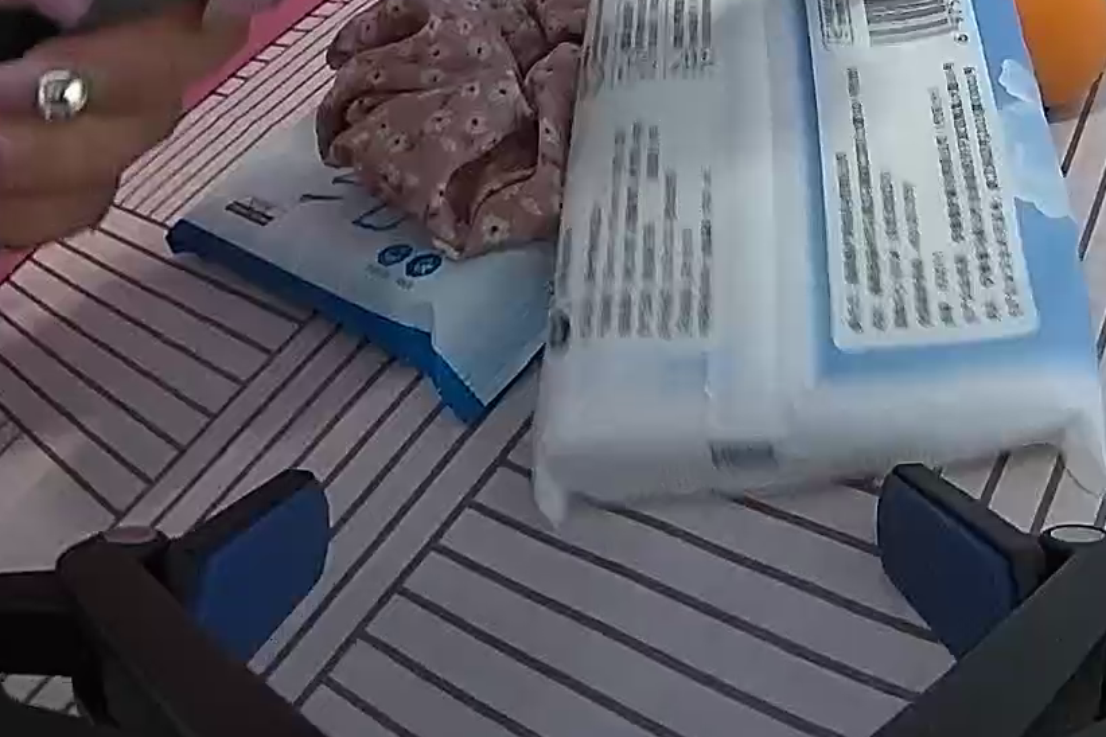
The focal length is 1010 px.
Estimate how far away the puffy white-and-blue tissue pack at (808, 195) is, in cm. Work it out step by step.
Real size ~ 9.3 cm
Edge pixels: (564, 209), (1063, 181)
Apparent size = sqrt((1063 - 564)**2 + (209 - 181)**2) = 500 px
Depth = focal length * real size / apparent size = 1010 * 9.3 / 500 = 18.8 cm
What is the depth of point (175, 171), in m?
0.309
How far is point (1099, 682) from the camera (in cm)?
7.1
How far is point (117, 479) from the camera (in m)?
0.207
